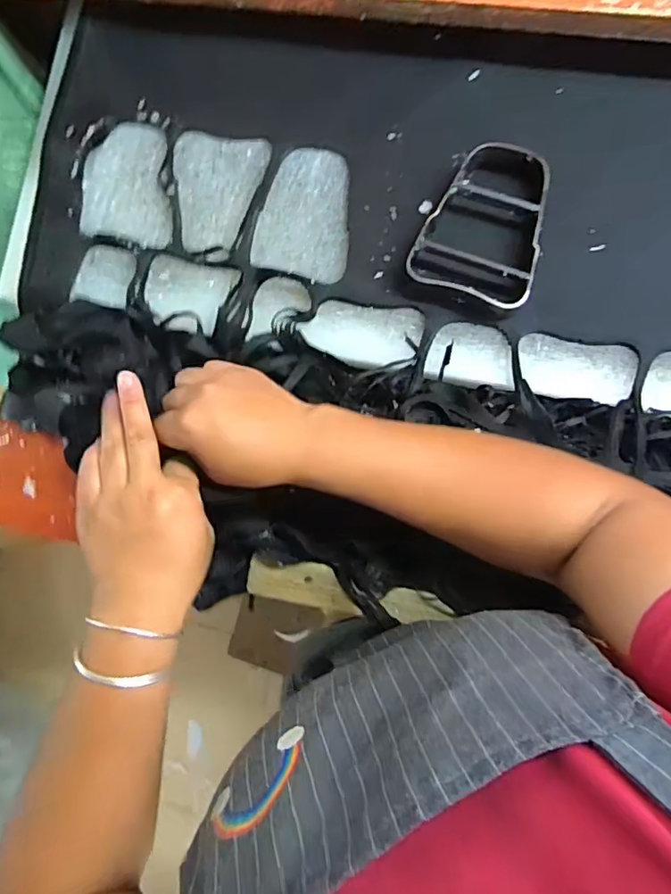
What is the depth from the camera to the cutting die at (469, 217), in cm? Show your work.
Opposite edges: (511, 145), (462, 295)
True span across the line of sight ≈ 13.8 cm
Apparent span = √((511 − 462)² + (295 − 145)²) = 158 px
Focal length ≈ 540 px
Distance = focal length × true span / apparent span = 540 × 13.8 / 158 = 47.2 cm
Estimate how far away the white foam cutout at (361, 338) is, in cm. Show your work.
Opposite edges: (298, 328), (421, 341)
True span across the line of sight ≈ 11.4 cm
Apparent span = √((421 − 298)² + (341 − 328)²) = 124 px
Distance = focal length × true span / apparent span = 540 × 11.4 / 124 = 49.6 cm
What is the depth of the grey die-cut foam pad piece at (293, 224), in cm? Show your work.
Opposite edges: (312, 148), (312, 283)
True span across the line of sight ≈ 12.9 cm
Apparent span = 283 − 148 = 135 px
Distance = focal length × true span / apparent span = 540 × 12.9 / 135 = 51.6 cm
